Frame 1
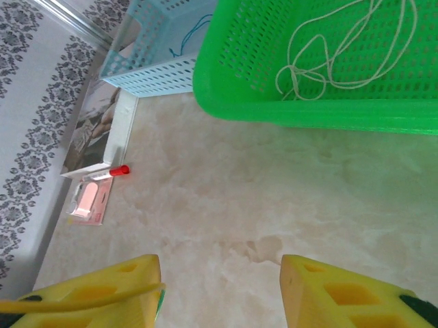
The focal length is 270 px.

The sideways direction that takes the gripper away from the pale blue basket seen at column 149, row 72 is right.
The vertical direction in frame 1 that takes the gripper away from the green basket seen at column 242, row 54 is down.
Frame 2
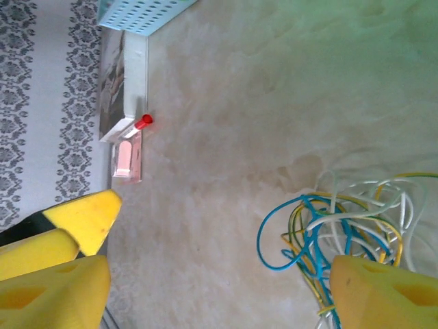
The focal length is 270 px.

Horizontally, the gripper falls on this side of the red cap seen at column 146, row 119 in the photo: right
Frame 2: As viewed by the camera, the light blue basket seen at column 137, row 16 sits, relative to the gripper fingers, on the left.
